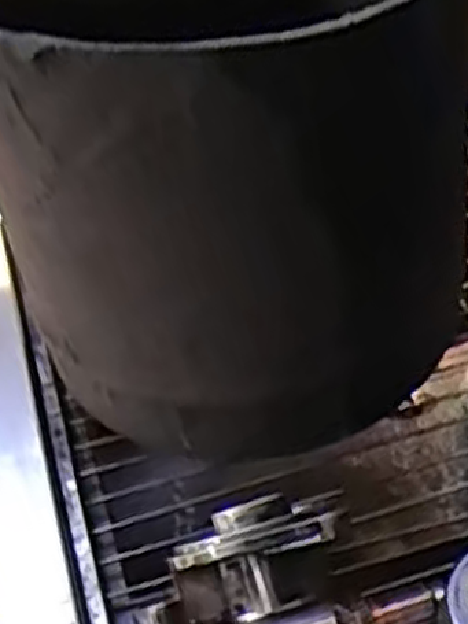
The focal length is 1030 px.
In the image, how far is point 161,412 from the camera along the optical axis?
624 millimetres

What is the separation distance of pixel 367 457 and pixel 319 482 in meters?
0.03

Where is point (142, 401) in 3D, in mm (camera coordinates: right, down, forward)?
(-55, 54, 622)

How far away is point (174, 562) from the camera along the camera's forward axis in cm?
53.6

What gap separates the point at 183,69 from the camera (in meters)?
0.46

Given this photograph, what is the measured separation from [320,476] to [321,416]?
41 millimetres

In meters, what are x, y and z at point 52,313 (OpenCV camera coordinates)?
(-0.108, 0.002, 0.635)

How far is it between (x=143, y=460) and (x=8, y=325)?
0.488 feet

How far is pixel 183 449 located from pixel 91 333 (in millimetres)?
96

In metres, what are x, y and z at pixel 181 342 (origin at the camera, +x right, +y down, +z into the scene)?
(-0.029, 0.018, 0.591)

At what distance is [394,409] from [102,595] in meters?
0.22

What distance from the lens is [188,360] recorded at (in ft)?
1.94

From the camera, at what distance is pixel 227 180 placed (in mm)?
529

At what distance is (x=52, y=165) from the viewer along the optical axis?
0.54m

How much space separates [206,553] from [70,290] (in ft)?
0.59

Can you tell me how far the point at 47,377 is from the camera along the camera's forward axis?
0.74m

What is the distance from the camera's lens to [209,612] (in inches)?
21.05

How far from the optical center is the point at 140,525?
63.2cm
